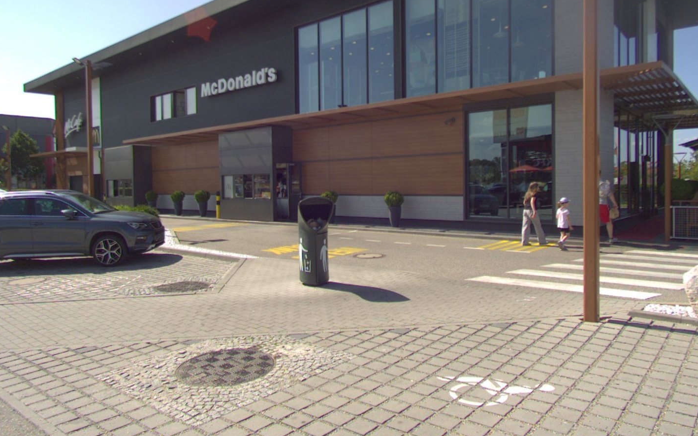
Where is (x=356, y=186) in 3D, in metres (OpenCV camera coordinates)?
(0.27, -1.16, 18.27)

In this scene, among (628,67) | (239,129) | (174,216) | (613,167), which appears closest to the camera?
(628,67)

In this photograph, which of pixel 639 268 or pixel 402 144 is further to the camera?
pixel 402 144

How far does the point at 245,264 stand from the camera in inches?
380

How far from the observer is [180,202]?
81.8ft

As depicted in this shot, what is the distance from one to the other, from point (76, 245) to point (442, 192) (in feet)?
34.8

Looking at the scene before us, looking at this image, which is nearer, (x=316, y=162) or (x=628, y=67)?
(x=628, y=67)

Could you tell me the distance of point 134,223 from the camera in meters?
10.4

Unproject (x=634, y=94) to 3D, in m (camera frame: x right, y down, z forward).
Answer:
(8.26, -3.47, 14.32)

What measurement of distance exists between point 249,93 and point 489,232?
1275 cm

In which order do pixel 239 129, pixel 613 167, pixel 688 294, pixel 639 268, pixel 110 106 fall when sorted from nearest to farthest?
pixel 688 294 → pixel 639 268 → pixel 613 167 → pixel 239 129 → pixel 110 106

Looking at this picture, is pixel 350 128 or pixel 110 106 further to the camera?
pixel 110 106

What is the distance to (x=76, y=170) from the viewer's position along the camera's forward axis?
114ft

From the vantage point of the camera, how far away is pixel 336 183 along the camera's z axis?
1888 centimetres

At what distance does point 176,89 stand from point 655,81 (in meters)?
21.8

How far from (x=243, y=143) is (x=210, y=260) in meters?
10.8

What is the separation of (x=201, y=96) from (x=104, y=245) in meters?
15.1

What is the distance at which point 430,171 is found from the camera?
16243 millimetres

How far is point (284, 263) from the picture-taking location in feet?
32.7

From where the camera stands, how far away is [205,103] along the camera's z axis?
24168 millimetres

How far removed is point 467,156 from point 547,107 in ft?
8.78

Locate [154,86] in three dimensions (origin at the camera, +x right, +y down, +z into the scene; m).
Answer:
(-11.02, -7.21, 27.16)

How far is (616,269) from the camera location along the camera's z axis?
8.67 metres
